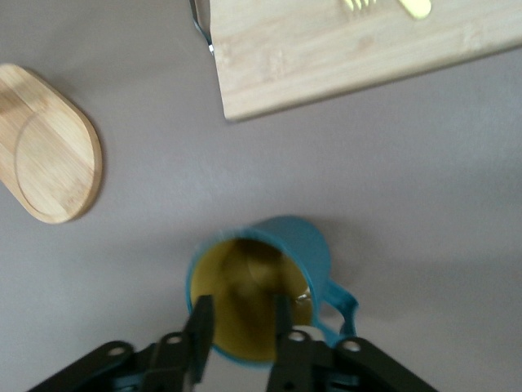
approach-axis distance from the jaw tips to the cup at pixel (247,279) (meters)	0.09
